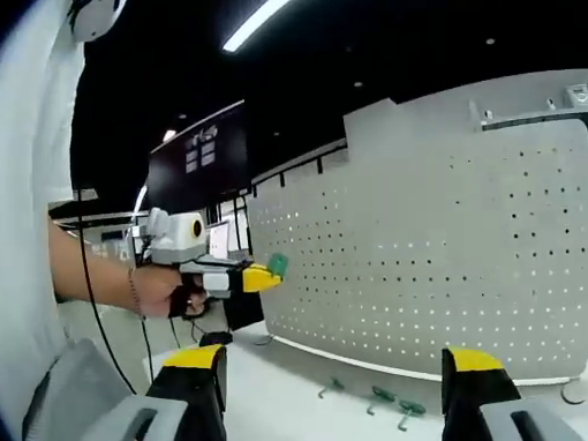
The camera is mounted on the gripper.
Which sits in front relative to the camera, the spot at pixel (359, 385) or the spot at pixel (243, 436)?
The spot at pixel (243, 436)
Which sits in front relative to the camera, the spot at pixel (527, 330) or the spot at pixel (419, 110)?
The spot at pixel (527, 330)
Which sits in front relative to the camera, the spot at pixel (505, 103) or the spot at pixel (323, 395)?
The spot at pixel (323, 395)
